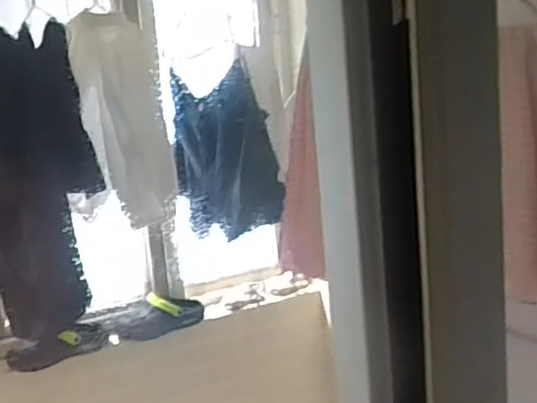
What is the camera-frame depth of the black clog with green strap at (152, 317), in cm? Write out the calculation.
Opposite edges: (112, 332), (199, 301)
Real span across the view ≈ 28.0 cm
Apparent span = √((199 − 112)² + (332 − 301)²) = 92 px
Focal length ≈ 600 px
Distance = focal length × real span ÷ apparent span = 600 × 28.0 ÷ 92 = 182.6 cm
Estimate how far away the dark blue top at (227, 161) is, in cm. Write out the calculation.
Opposite edges: (233, 61), (273, 224)
Real span across the view ≈ 39.0 cm
Apparent span = √((273 − 233)² + (224 − 61)²) = 168 px
Distance = focal length × real span ÷ apparent span = 600 × 39.0 ÷ 168 = 139.3 cm
